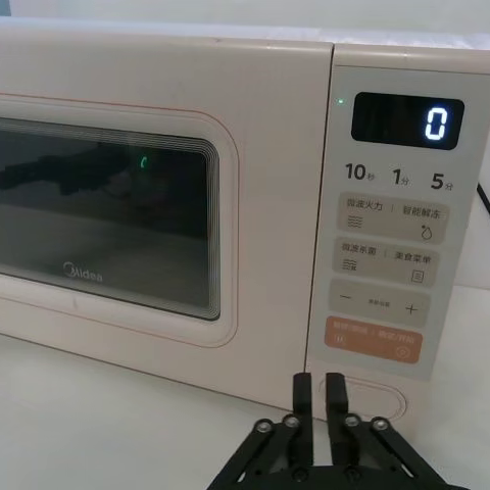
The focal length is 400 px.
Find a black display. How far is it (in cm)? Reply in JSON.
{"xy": [386, 117], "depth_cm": 20.2}
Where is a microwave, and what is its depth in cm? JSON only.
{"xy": [225, 214], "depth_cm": 25.0}
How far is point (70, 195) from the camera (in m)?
0.281
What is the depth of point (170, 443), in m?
0.276
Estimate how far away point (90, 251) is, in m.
0.296
